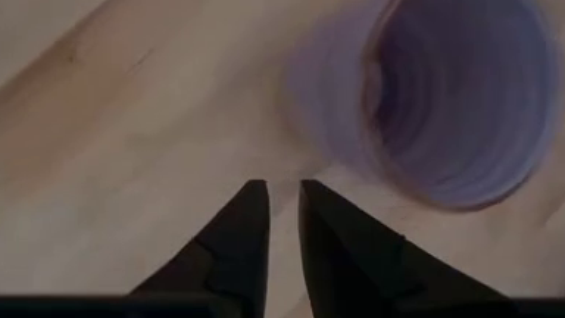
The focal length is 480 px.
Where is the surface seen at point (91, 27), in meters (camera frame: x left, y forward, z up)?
(0.091, 0.216, 0.063)

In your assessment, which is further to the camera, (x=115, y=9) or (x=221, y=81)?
(x=221, y=81)

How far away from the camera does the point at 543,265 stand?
350 mm

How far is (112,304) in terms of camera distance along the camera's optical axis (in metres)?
0.035

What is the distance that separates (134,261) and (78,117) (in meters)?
0.078

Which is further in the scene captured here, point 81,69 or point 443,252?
point 443,252

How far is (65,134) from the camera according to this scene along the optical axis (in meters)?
0.219

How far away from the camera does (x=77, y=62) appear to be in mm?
216

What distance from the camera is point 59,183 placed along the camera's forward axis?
22.2cm

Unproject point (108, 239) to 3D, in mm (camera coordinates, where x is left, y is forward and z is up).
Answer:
(87, 235, -40)

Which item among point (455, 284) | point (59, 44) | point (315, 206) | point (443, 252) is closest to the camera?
point (455, 284)

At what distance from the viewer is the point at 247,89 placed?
0.250 metres

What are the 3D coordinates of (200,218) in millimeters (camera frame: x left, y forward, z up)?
(44, 252, -31)

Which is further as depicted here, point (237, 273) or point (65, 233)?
point (65, 233)

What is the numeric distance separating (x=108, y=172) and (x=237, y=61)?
0.087m

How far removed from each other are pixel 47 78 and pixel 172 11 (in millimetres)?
68

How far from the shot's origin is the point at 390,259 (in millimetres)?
70

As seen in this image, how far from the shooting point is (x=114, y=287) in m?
0.240

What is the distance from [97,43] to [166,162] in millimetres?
68

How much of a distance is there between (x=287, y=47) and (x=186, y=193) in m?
0.094

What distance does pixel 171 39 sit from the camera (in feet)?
0.757

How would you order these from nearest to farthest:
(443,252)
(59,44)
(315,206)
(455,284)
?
(455,284) < (315,206) < (59,44) < (443,252)

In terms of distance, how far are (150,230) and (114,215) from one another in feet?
0.066
